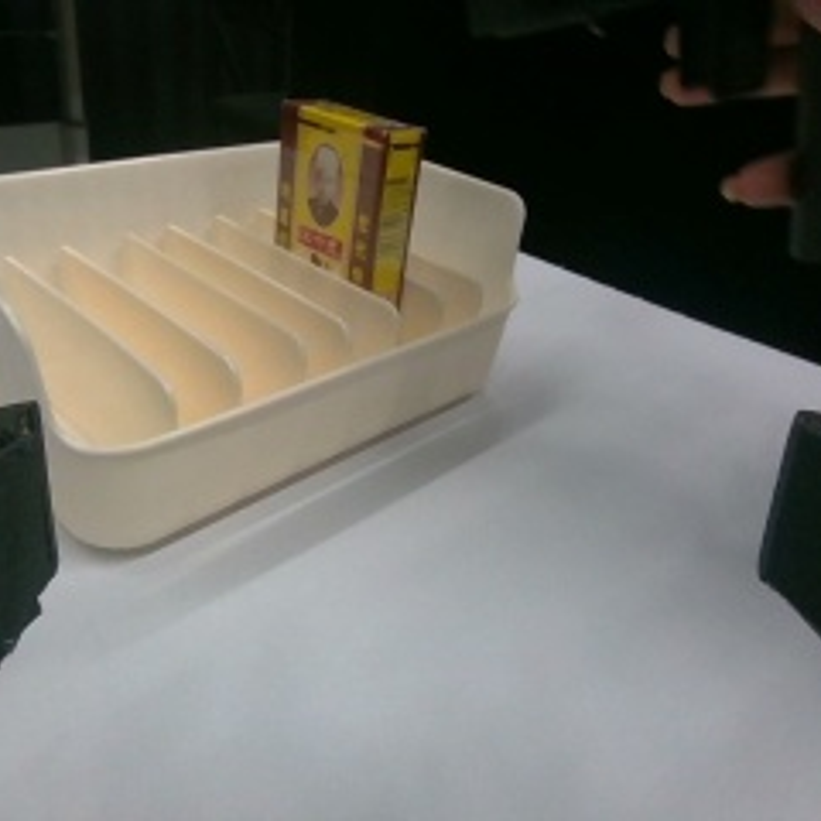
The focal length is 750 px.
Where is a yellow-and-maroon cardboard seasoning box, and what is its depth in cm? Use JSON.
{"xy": [350, 152], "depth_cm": 29.0}
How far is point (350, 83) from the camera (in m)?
1.30
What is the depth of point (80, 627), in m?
0.23
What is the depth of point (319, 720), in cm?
20.8
